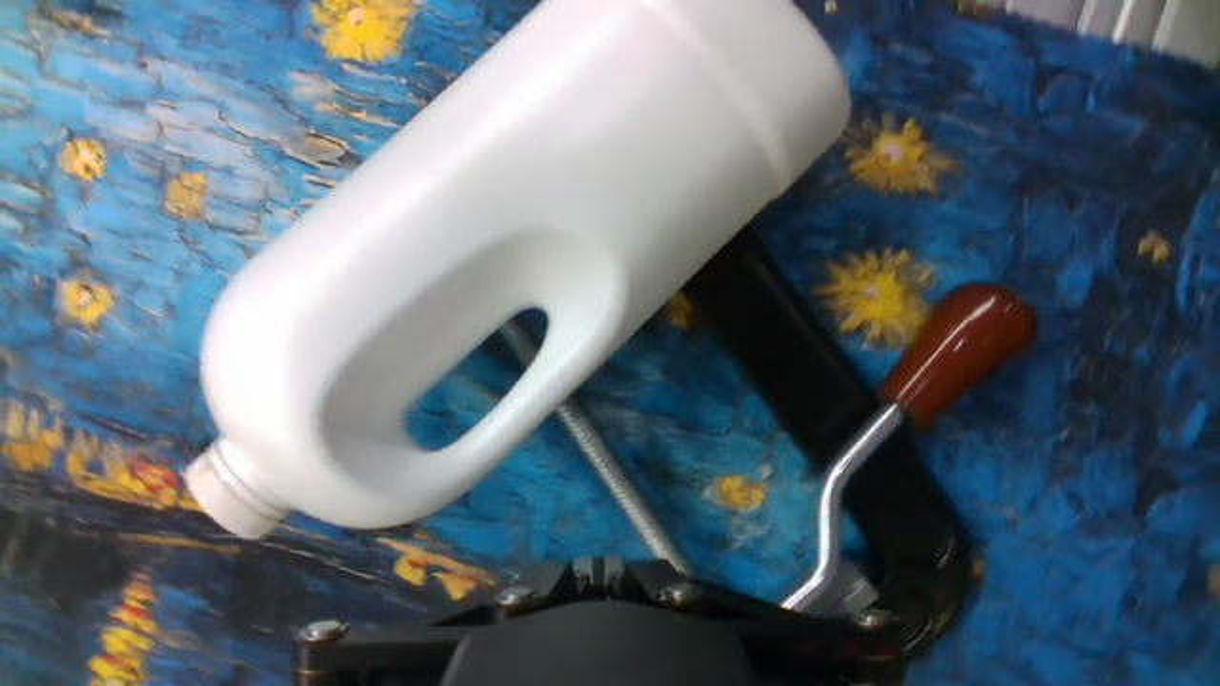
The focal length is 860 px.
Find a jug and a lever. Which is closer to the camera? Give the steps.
Jug: at (645, 113), depth ≈ 31.8 cm
Lever: at (980, 326), depth ≈ 39.0 cm
Depths: 31.8 < 39.0
Answer: jug
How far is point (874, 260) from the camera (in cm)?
43.0
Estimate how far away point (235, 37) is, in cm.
43.0
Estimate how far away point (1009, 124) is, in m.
0.432
